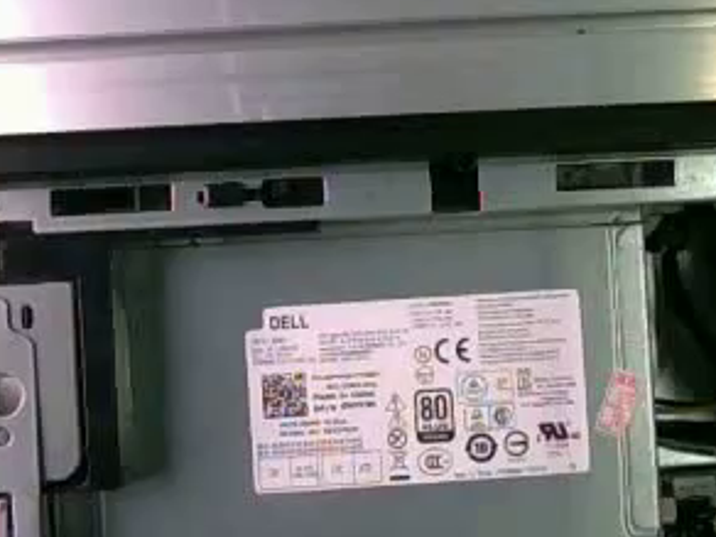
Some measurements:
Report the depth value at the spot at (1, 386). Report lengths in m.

Looks like 0.213 m.

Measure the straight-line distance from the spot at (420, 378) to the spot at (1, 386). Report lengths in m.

My estimate is 0.092 m.

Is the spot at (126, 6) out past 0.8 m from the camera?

no

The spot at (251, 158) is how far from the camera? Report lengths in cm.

Somewhere near 21.6 cm.

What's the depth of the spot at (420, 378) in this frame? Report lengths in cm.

I'd say 22.4 cm.

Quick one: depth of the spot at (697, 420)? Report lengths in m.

0.370 m or so.

